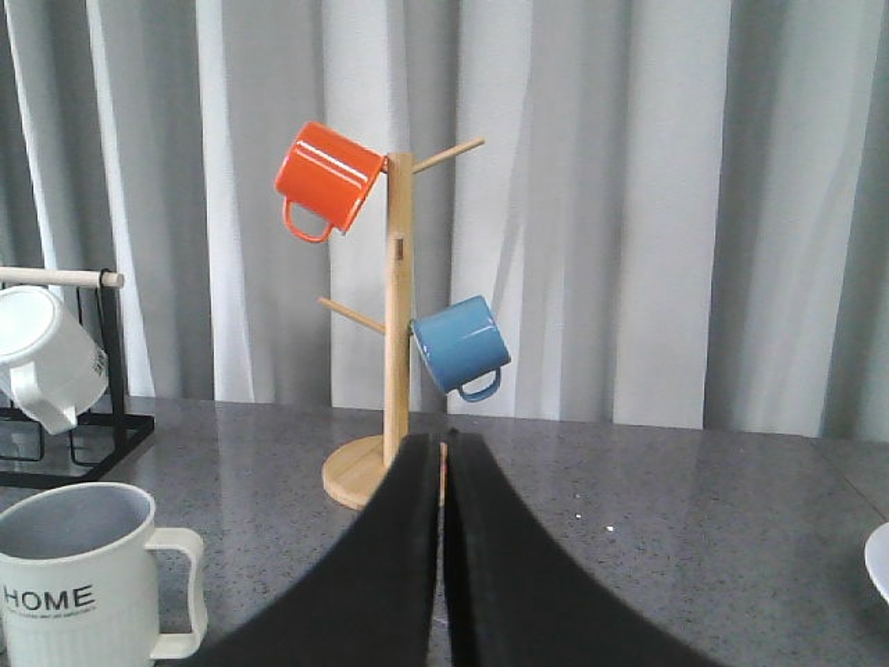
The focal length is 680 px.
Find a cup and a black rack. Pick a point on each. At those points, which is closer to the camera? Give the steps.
Cup: pixel (328, 173), depth ~ 52.1 cm
Black rack: pixel (109, 434), depth ~ 68.6 cm
Depths: 52.1 < 68.6
Answer: cup
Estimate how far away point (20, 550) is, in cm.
38.0
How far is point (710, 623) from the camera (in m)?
0.449
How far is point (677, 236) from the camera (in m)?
0.682
